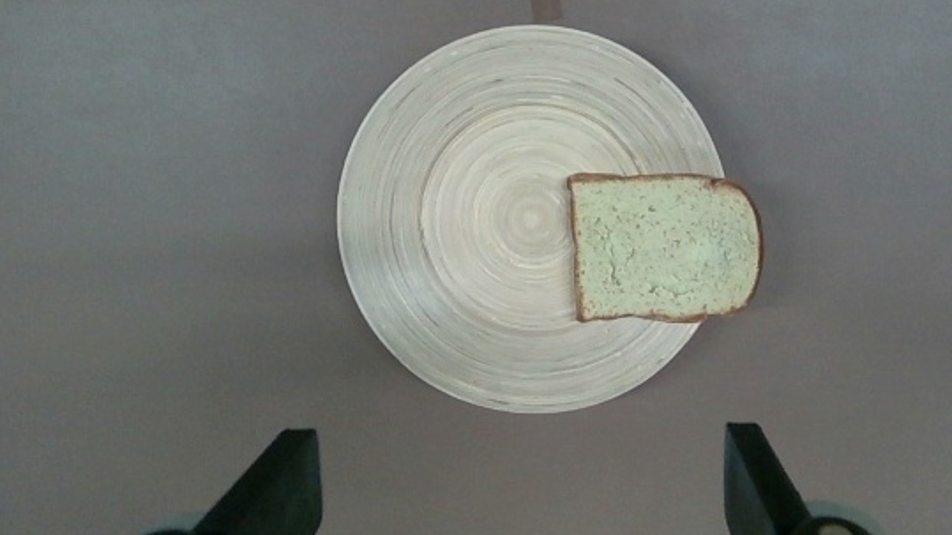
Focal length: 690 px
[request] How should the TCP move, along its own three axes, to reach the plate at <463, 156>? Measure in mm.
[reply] left 74, up 48 and forward 387
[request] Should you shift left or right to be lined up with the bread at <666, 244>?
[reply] right
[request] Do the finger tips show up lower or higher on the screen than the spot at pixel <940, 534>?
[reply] higher
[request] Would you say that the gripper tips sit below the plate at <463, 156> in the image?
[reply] yes
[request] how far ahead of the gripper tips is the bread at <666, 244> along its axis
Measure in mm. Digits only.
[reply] 343
